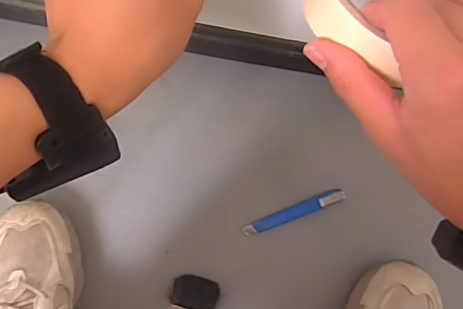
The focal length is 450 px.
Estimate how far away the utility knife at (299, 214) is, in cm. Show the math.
Edge pixels: (243, 233), (344, 192)
Physical size across the line of sight ≈ 13.0 cm
Apparent size = √((344 − 243)² + (233 − 192)²) = 109 px
Distance from the camera = focal length × physical size / apparent size = 450 × 13.0 / 109 = 53.7 cm
